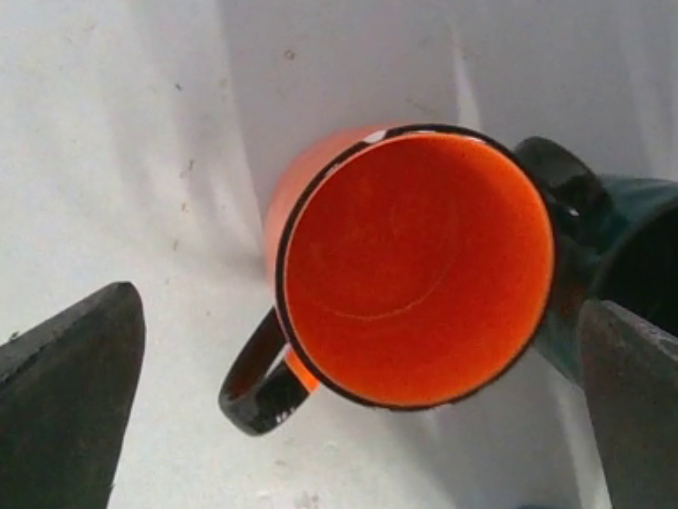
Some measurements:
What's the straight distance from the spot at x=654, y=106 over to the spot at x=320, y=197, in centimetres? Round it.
15 centimetres
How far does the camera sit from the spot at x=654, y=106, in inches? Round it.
13 inches
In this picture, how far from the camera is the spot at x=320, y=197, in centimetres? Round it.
30 centimetres
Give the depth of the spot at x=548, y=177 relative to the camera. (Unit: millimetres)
251 millimetres
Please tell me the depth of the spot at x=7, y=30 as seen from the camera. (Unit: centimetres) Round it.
27 centimetres
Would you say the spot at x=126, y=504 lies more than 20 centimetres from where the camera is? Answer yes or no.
Yes
